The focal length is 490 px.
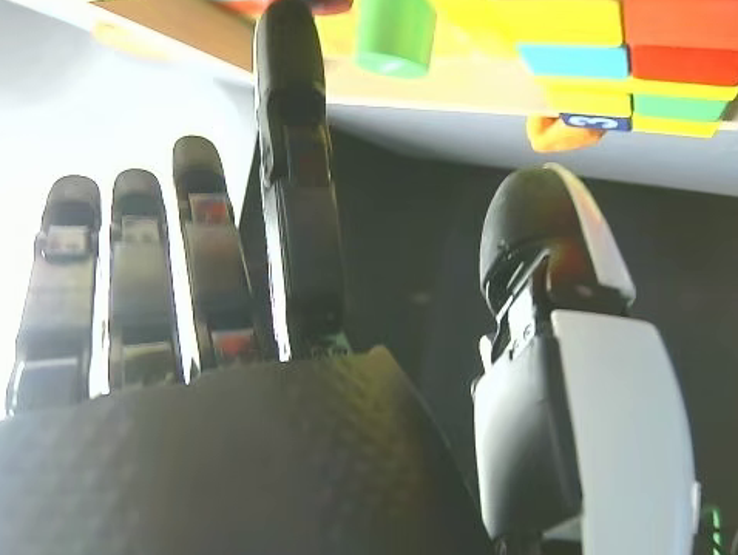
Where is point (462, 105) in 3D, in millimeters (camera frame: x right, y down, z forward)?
(48, -88, 260)

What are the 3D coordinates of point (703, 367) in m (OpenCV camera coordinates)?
(0.455, 0.122, 0.670)

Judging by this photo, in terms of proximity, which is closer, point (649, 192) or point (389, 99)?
point (389, 99)

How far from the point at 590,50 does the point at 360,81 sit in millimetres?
165

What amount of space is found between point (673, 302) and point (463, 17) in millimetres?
675

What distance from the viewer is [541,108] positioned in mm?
245

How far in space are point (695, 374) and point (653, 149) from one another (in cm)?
38.8

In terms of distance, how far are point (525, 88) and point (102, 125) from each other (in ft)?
1.12

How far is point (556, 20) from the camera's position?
125mm

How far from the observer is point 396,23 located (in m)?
0.17

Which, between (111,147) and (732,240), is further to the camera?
(732,240)

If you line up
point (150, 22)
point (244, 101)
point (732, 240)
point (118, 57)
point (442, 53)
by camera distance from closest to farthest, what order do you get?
point (150, 22), point (442, 53), point (118, 57), point (244, 101), point (732, 240)

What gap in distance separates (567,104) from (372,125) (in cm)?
41.2

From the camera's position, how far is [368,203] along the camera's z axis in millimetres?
757

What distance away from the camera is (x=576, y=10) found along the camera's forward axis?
0.12 m

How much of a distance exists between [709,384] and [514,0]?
2.393 ft

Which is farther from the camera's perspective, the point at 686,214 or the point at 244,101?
the point at 686,214

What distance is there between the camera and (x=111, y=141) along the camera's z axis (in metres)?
0.41

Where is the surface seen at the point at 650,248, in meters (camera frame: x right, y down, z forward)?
(0.381, -0.039, 0.679)

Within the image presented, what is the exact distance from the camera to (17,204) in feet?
1.21

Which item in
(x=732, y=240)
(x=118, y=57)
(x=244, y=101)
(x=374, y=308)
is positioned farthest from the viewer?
(x=374, y=308)

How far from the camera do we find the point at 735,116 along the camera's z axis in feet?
0.67

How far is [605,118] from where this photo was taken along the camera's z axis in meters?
0.20
